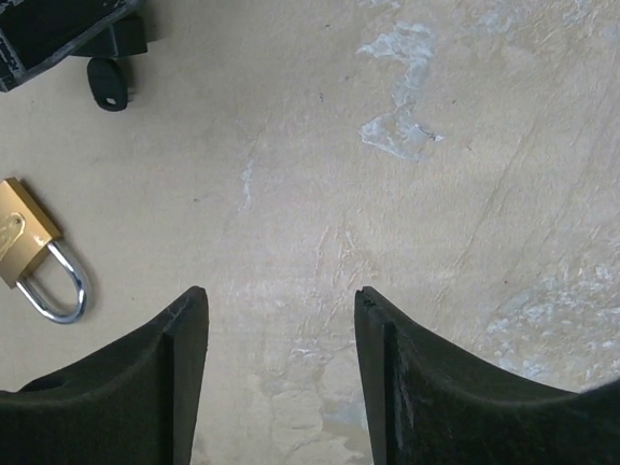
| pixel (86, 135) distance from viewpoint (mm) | 278 |
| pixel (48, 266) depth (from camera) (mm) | 320 |
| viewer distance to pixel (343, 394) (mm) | 272 |
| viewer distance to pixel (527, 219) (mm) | 214 |
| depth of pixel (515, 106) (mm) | 204 |
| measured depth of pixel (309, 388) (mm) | 278 |
